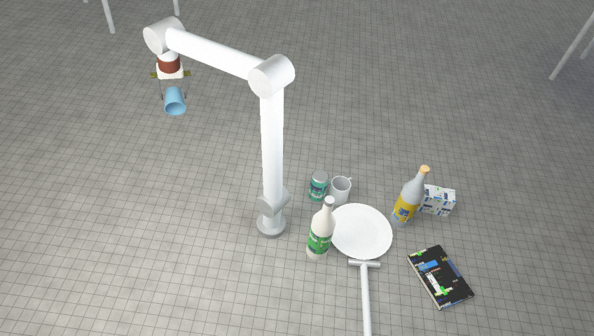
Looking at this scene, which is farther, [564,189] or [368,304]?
[564,189]

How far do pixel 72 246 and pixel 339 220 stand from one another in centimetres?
92.2

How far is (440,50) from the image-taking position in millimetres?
2387

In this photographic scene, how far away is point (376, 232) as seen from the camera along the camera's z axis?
1.505 meters

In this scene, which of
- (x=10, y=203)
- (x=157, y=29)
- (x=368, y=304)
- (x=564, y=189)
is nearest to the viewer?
(x=157, y=29)

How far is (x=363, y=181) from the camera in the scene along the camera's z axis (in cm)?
166.8

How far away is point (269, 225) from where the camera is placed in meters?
1.424

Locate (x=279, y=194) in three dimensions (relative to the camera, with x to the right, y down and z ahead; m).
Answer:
(-0.055, 0.086, 1.310)

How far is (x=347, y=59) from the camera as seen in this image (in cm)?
223.3

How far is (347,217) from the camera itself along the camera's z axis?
1.537m

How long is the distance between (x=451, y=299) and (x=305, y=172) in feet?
2.327

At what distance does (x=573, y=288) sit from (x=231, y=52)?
4.588 ft

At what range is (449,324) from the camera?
1.306 m

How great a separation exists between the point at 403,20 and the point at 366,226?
63.50 inches

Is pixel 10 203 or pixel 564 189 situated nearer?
pixel 10 203

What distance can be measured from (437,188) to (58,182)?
142.6 centimetres

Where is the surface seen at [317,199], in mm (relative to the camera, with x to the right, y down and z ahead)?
(79, 119, 1562)

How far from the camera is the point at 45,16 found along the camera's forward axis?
7.346 feet

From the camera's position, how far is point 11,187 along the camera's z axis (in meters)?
1.494

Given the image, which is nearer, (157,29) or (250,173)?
(157,29)

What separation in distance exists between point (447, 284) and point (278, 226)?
1.992ft

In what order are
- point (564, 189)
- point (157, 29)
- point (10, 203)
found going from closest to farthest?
point (157, 29), point (10, 203), point (564, 189)

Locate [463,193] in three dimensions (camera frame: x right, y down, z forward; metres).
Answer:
(0.682, 0.105, 1.675)
